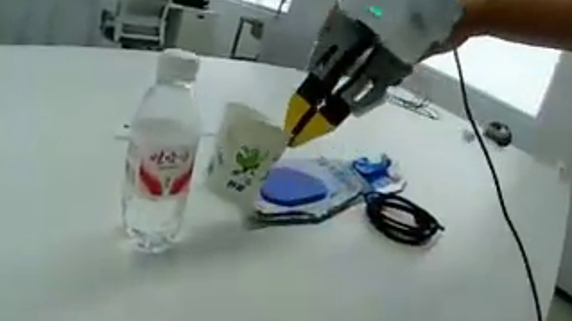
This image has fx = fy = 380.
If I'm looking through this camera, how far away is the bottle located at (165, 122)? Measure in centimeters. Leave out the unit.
27.2
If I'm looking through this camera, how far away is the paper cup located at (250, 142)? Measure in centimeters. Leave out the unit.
32.9
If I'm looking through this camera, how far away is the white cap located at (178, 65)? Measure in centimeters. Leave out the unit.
26.3
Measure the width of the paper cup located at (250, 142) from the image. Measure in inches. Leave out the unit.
2.1
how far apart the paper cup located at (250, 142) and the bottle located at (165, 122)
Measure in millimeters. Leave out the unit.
82
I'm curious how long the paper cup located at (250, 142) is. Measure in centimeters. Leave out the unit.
8.6
